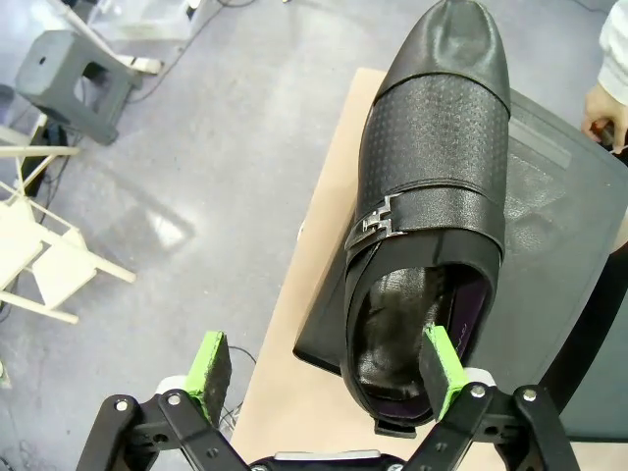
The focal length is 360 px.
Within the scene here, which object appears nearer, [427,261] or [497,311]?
[427,261]

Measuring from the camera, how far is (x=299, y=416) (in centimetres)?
32.7

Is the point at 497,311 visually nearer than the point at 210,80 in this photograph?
Yes

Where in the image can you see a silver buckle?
[375, 217]

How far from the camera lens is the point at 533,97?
1.206 metres

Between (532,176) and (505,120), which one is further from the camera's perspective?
(532,176)

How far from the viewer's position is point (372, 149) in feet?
0.653

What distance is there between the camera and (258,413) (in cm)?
32.9

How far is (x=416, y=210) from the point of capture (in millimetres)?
160

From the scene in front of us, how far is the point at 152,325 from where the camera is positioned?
1.240 metres

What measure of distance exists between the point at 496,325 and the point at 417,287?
0.276 feet

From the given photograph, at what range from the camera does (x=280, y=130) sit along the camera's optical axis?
1.252m

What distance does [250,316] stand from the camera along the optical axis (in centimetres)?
121.4

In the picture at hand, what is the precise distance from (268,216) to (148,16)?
40.99 inches

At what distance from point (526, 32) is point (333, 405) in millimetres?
1725

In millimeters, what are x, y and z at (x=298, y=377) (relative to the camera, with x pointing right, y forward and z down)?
(-14, 329, 136)

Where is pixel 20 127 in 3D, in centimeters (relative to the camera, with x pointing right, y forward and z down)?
(-163.0, 141.0, -61.8)

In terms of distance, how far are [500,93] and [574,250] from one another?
13.8 centimetres
